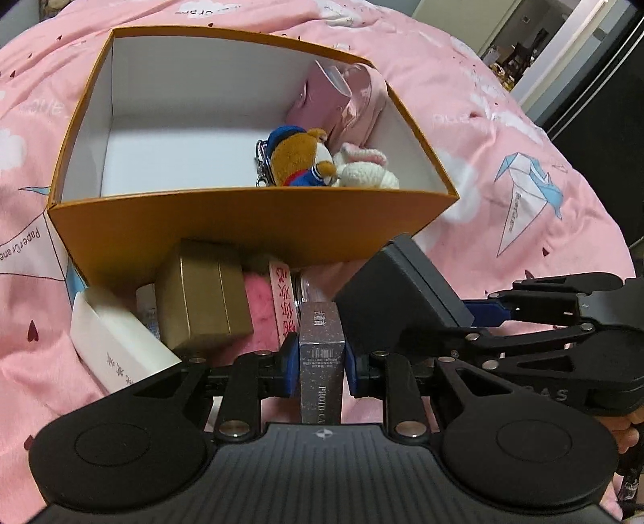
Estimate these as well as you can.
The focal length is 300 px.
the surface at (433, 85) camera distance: 36.7 centimetres
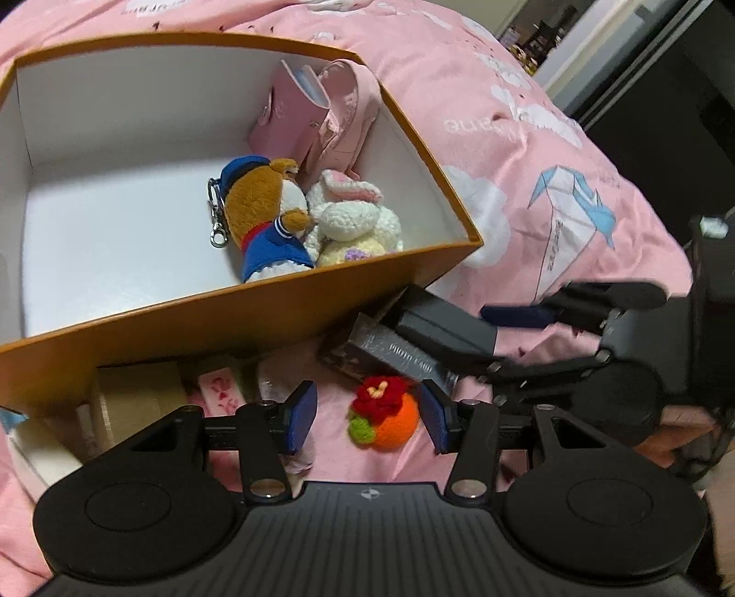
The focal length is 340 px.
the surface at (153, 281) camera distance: 20.9 centimetres
